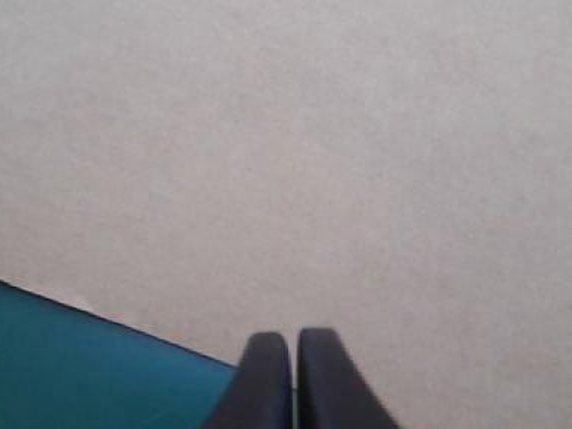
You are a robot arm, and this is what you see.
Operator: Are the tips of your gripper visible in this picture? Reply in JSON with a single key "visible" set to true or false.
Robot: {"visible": true}
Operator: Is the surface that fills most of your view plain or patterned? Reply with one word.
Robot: Plain
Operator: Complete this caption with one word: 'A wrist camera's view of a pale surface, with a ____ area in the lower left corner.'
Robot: teal
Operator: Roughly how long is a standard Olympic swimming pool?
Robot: About 50 metres
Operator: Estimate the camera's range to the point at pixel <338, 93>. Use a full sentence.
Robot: Measured from the camera, the point at pixel <338, 93> is 22.3 centimetres away.
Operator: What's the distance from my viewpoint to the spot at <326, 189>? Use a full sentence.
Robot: From the lens, the spot at <326, 189> is about 21.6 centimetres away.
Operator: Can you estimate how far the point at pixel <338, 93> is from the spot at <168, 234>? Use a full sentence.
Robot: The spot at <168, 234> and the point at pixel <338, 93> sit about 6.6 centimetres from each other.
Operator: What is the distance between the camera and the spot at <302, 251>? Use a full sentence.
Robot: Seen from the camera, the spot at <302, 251> lies at a depth of 21.1 centimetres.
